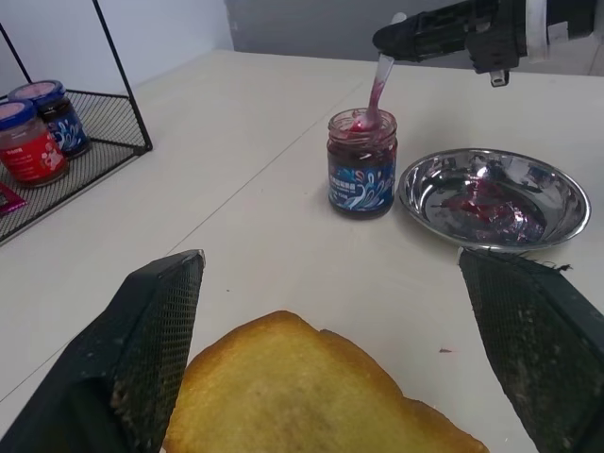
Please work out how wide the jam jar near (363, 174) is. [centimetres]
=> Approx. 5.1 centimetres
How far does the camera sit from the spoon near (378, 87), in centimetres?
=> Approx. 28.6 centimetres
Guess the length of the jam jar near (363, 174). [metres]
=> Approx. 0.088 metres
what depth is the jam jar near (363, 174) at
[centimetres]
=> Approx. 28.5 centimetres
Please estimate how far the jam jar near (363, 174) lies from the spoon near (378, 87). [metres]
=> Approx. 0.068 metres
